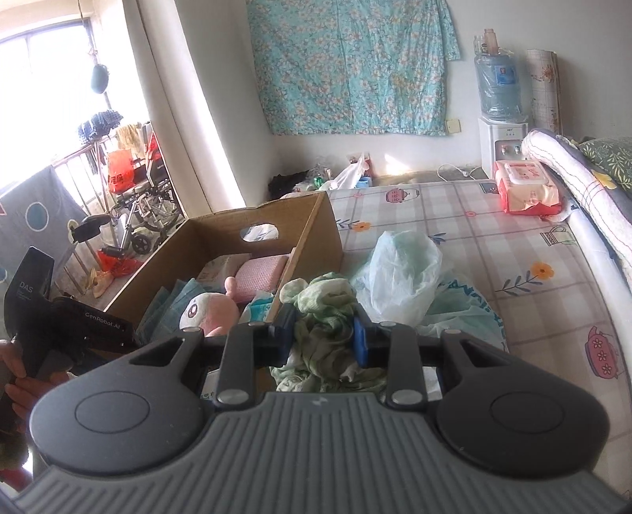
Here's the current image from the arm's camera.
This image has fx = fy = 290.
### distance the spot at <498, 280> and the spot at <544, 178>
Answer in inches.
10.2

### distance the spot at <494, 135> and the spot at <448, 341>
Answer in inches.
69.7

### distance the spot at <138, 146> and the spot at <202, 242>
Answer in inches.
91.4

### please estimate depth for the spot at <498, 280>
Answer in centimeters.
36.2

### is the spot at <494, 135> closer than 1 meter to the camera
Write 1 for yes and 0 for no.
0

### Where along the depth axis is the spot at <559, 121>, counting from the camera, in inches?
50.1

